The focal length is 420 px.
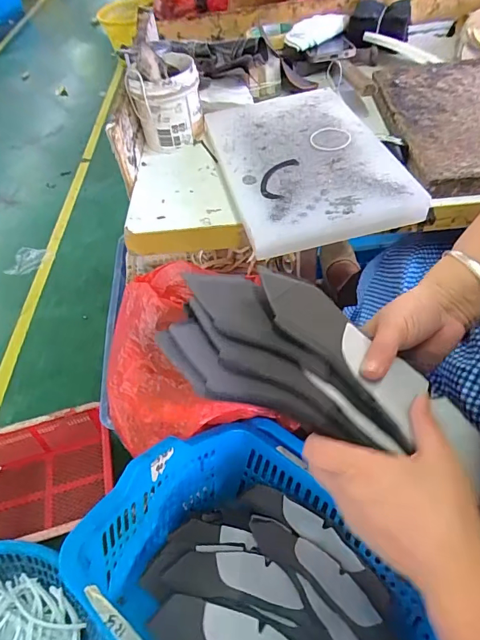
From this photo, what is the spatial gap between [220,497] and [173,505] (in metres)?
0.103

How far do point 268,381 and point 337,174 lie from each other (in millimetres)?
298

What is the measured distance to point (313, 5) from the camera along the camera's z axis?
777 millimetres

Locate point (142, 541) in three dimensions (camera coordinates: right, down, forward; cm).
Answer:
(-16.2, 36.8, 69.6)

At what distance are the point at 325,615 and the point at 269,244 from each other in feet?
1.908

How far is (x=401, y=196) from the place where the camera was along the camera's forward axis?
45.1cm

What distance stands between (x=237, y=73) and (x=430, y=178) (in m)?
0.349

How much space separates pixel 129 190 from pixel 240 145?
163 millimetres

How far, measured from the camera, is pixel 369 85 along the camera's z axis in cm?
59.1

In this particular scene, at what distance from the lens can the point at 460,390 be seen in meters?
0.373

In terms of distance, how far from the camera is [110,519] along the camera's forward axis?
2.026 ft

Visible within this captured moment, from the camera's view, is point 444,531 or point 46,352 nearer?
point 444,531

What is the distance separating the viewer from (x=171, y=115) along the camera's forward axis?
22.52 inches

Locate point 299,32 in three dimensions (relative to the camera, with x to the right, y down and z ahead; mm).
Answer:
(102, -491, 714)

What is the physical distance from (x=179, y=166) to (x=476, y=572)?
1.792 feet

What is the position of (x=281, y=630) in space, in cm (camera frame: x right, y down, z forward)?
(6.3, 46.3, 62.5)

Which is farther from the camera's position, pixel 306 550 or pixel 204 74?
pixel 306 550

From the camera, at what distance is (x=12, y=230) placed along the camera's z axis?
1.922 meters

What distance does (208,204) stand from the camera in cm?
52.9

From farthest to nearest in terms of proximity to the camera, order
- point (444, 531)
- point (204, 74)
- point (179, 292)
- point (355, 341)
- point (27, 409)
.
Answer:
point (27, 409) → point (179, 292) → point (204, 74) → point (355, 341) → point (444, 531)

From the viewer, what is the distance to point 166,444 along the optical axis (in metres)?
0.698

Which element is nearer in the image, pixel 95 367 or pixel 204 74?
pixel 204 74

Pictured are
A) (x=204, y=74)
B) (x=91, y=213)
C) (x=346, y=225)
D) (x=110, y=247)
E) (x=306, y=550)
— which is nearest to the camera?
(x=346, y=225)
